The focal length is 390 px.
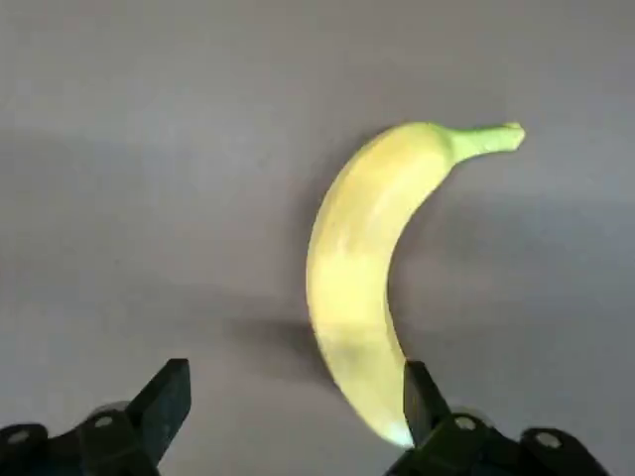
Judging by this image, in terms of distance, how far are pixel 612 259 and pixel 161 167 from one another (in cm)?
24.2

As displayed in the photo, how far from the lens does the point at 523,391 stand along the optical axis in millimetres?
212

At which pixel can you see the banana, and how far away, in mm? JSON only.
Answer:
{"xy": [371, 288], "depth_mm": 179}

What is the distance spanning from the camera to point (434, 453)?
0.265 ft

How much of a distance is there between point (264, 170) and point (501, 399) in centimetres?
18.1

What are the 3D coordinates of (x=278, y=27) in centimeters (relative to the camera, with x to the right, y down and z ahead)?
(-2.0, -10.8, 19.0)

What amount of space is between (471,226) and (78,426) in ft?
0.601

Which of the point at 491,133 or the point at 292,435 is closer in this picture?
the point at 491,133

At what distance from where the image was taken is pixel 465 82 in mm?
190

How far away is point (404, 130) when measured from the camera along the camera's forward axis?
6.87 inches

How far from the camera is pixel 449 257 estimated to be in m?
0.203

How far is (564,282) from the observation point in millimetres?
202

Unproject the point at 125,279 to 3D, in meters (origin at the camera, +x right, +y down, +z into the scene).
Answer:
(-0.108, 0.020, 0.213)

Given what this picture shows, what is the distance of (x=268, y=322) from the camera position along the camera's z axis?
0.213 metres

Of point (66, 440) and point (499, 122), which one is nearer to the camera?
point (66, 440)

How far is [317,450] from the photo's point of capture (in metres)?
0.223

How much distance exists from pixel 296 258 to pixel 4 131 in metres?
0.170

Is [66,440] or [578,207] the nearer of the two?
[66,440]
